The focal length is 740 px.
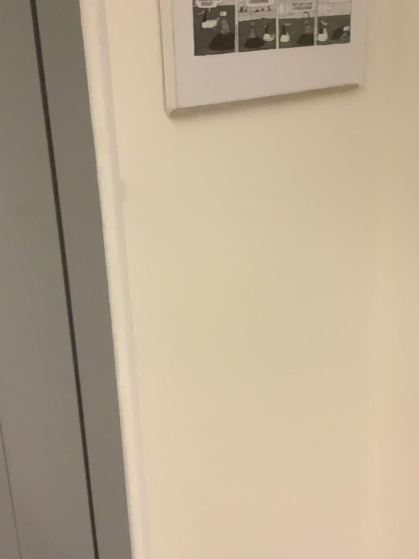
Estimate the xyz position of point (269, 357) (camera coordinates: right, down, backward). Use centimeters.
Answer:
(6, 8, -76)

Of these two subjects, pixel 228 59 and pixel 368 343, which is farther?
pixel 368 343

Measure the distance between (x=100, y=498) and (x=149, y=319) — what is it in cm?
20

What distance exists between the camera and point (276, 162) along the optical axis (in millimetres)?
693

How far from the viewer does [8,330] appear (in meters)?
0.62

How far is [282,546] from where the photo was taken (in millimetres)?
868

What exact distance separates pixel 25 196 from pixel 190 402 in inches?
10.4

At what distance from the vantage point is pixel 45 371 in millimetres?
655

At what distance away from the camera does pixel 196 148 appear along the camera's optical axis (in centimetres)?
64

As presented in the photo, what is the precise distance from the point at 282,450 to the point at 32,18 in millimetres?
517

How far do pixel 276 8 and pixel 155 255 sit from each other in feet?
0.79

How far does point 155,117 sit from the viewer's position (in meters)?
0.60

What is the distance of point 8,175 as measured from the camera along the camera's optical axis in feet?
1.89

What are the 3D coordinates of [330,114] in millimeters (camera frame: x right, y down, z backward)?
(118, -161, -712)

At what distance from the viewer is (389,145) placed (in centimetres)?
75

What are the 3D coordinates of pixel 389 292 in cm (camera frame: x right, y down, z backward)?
(20, 1, -80)

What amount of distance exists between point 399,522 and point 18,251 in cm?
56

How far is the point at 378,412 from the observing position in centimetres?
86

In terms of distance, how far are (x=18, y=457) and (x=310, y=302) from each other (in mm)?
327
